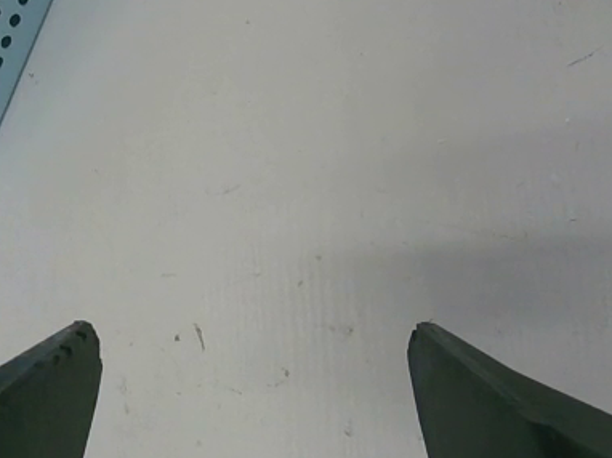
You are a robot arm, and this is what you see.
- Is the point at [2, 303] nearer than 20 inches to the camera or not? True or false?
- True
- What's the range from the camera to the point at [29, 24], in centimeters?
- 39.9 centimeters
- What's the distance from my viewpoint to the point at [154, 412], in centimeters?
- 36.2 centimeters
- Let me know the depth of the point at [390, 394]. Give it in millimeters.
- 298 millimeters
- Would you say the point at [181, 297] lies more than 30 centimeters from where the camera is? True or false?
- True
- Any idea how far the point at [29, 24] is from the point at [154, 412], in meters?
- 0.261 meters
